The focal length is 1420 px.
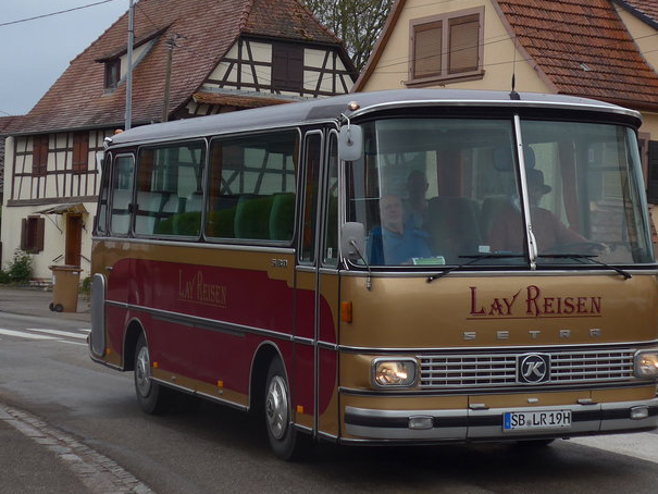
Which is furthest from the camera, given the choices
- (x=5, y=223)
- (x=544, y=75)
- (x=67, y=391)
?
(x=5, y=223)

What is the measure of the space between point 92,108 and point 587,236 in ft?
137

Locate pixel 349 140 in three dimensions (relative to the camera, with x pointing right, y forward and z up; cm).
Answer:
(14, 946, 71)

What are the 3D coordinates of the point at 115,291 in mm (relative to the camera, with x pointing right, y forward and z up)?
(-2221, 14936, -457)

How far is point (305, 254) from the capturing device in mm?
10323

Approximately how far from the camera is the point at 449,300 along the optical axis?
938 centimetres

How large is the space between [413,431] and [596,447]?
275 cm

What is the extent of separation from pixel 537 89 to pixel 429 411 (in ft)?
74.8

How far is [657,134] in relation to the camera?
3188 cm

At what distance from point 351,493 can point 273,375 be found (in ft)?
5.21

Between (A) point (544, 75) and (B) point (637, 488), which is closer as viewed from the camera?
(B) point (637, 488)

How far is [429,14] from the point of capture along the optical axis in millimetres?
35093

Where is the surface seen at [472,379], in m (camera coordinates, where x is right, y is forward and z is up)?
(0.95, 9.45, -0.88)

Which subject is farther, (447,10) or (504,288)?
(447,10)

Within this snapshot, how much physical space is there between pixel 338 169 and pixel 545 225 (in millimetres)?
1488

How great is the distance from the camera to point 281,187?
10933mm

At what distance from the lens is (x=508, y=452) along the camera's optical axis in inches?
450

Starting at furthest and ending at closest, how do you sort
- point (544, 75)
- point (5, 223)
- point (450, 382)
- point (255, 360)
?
point (5, 223) > point (544, 75) > point (255, 360) > point (450, 382)

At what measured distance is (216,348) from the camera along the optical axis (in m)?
12.0

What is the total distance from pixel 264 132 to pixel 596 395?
345 centimetres

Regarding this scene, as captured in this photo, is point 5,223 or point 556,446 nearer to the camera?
point 556,446

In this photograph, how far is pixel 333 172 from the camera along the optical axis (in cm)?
1003

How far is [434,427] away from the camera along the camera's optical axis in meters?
9.33
